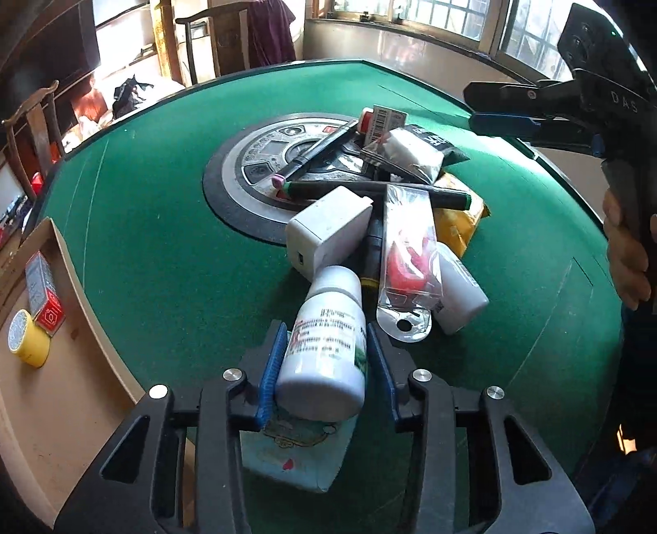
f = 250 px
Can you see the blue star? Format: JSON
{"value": false}

Point to the green tabletop. Format: JSON
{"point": [164, 230]}

how far away is pixel (168, 286) from the camera in this shot
Answer in mm. Format: JSON
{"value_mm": 155}

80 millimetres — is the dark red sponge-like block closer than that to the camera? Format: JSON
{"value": null}

Find a white adapter block. Give the pixel, then the depth in mm. Format: JSON
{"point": [329, 230], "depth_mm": 129}

